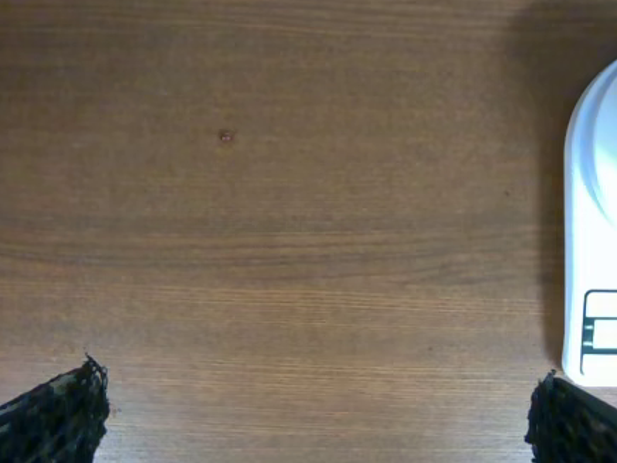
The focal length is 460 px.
Tell me the depth offset from the point at 609,418 to the point at 348,378.
[a] 23.2 cm
[b] 50.6 cm
[c] 15.7 cm
[d] 34.3 cm
-> a
Please give distance of the point at 234,176 from the point at 609,418.
[a] 51.3 cm
[b] 96.4 cm
[c] 14.6 cm
[d] 27.3 cm
-> d
Quick one: depth of the point at 494,58?
[a] 50.9 cm
[b] 19.3 cm
[c] 82.8 cm
[d] 31.4 cm
-> d
For the log: distance between the point at 494,58 and the point at 348,378?
[a] 15.9 cm
[b] 24.1 cm
-> b
how far away is the point at 234,176 from the camera in this shot
[a] 31.7 cm
[b] 14.6 cm
[c] 69.0 cm
[d] 6.7 cm
-> a
how far away is the point at 245,391 from the camera in this shot
[a] 18.3 cm
[b] 30.7 cm
-> b
Please identify which of the point at 606,283 and the point at 156,194 is nearest the camera.
[a] the point at 156,194
[b] the point at 606,283
-> b
